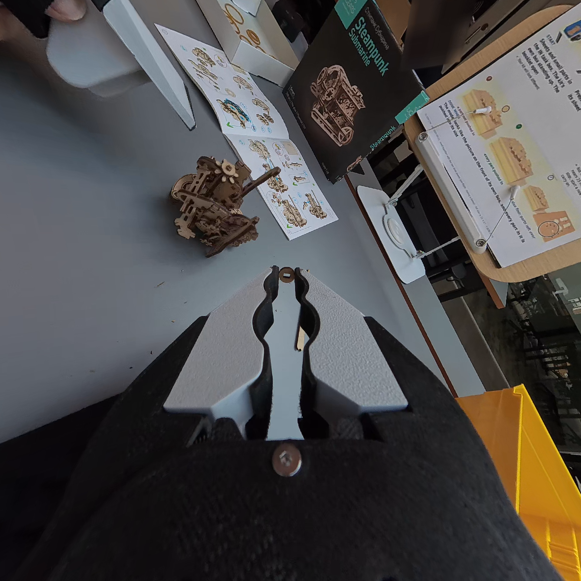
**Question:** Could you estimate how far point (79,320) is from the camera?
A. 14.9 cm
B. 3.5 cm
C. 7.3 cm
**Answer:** A.

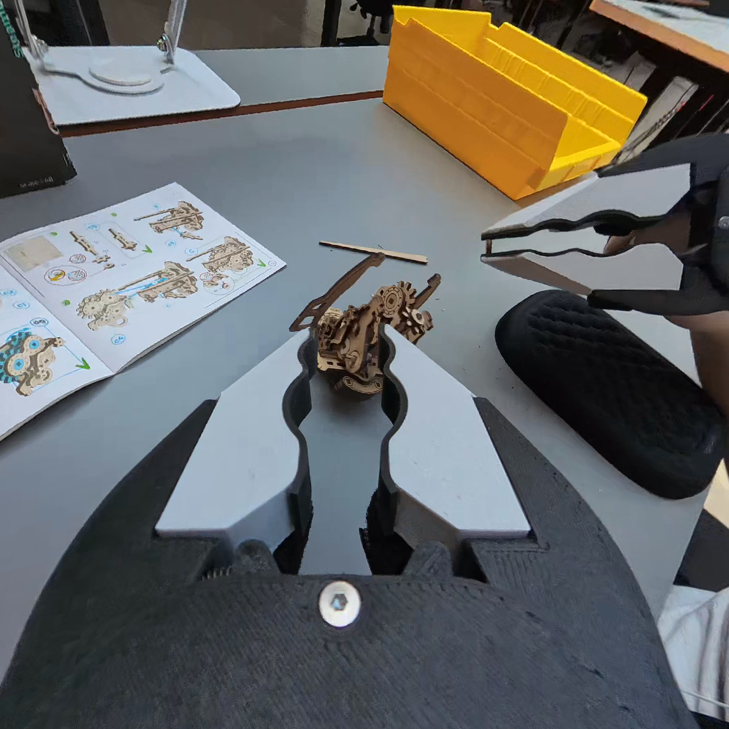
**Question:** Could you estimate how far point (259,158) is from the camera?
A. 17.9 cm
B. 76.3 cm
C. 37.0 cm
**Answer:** C.

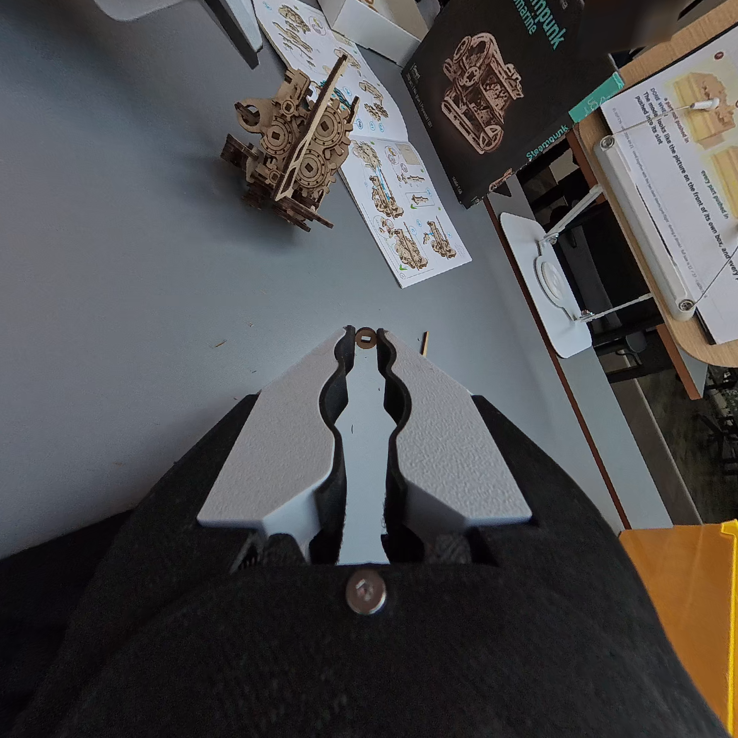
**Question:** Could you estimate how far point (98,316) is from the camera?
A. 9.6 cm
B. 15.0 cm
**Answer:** B.

